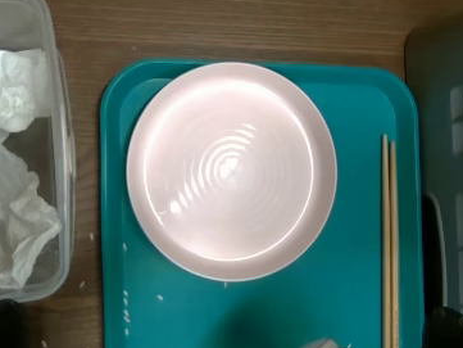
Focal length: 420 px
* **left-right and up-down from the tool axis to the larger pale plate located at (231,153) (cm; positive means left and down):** (-0.5, 7.5)
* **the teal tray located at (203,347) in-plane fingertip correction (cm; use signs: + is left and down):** (2.0, 22.5)
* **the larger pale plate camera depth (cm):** 37.6
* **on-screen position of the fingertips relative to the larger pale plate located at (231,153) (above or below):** below
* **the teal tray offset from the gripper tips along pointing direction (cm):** 19.3
